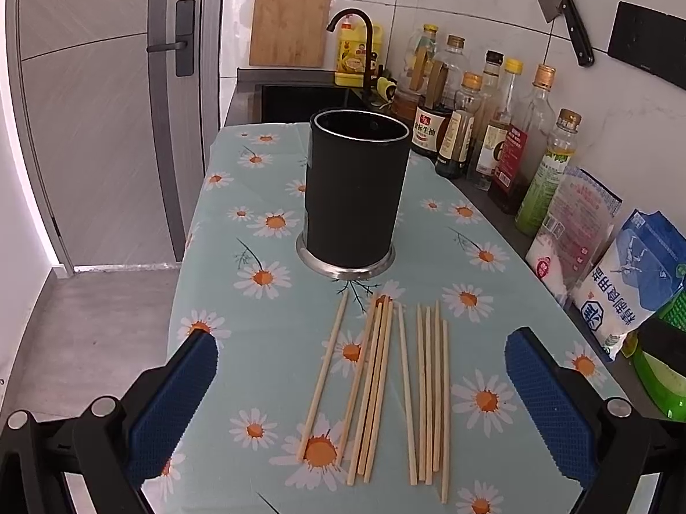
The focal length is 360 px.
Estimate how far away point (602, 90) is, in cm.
40.9
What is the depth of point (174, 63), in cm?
102.6
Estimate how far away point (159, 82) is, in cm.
104.7
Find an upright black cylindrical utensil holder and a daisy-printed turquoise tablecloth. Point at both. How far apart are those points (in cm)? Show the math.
Upright black cylindrical utensil holder: at (356, 193), depth ≈ 34.8 cm
Daisy-printed turquoise tablecloth: at (257, 355), depth ≈ 30.1 cm
Gap across the image ≈ 17.3 cm
Depth gap = 34.8 − 30.1 = 4.7 cm
Distance = √(gap across the image² + depth gap²) = √(17.3² + 4.7²) = 17.9 cm
